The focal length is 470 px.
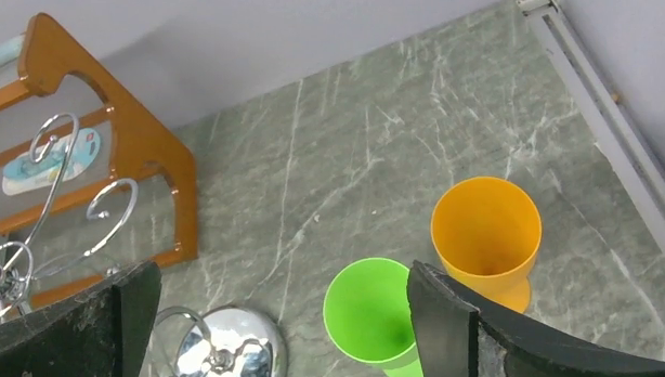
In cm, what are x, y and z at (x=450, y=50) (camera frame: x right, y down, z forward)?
(16.4, -19.4, 68.3)

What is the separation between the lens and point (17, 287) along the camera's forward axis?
29.9 cm

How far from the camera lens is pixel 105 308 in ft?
0.340

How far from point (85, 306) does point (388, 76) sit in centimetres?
64.3

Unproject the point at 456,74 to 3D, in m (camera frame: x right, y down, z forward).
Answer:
(0.167, -0.155, 0.660)

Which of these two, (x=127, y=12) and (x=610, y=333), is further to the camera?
(x=127, y=12)

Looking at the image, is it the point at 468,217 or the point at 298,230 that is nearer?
the point at 468,217

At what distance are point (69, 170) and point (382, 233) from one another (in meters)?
0.408

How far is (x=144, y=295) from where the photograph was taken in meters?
0.131

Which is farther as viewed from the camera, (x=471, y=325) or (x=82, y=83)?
(x=82, y=83)

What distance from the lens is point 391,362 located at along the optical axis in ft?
1.147

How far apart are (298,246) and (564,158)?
0.331 metres

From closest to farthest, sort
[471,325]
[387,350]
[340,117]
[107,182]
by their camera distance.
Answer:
[471,325], [387,350], [107,182], [340,117]

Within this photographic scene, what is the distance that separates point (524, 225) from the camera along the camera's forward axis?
1.278ft

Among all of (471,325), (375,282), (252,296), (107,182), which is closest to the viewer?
(471,325)

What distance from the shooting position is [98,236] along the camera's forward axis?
0.731 metres

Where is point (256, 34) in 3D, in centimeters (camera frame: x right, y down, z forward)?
(-11.0, -22.0, 67.5)

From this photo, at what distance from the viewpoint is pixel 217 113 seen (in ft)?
2.554

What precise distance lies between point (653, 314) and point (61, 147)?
705mm

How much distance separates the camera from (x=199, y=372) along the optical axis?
0.542 metres

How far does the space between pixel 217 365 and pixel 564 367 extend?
1.752 ft

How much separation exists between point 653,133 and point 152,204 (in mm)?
672

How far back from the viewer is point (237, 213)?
2.180ft
